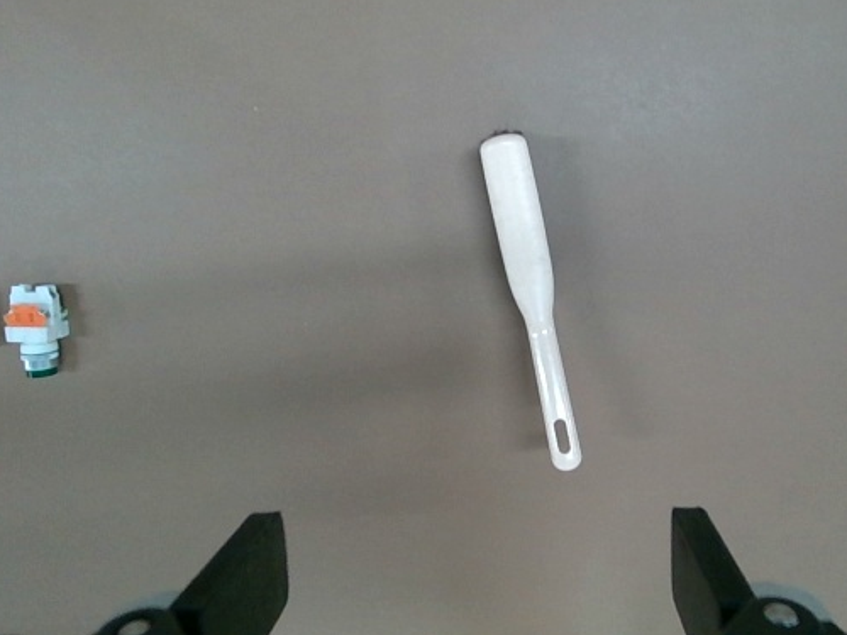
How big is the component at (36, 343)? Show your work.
Physical span ≈ 8.2 cm
Opposite edges: (36, 287), (36, 376)
Apparent span = 376 - 287 = 89 px
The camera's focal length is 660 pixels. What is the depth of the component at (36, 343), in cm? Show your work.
Depth = focal length * physical span / apparent span = 660 * 8.2 / 89 = 60.8 cm
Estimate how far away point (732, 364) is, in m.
0.60
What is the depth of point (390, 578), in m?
0.65
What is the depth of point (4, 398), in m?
0.61
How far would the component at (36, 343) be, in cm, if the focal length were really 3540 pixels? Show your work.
Depth = focal length * physical span / apparent span = 3540 * 8.2 / 89 = 326.2 cm
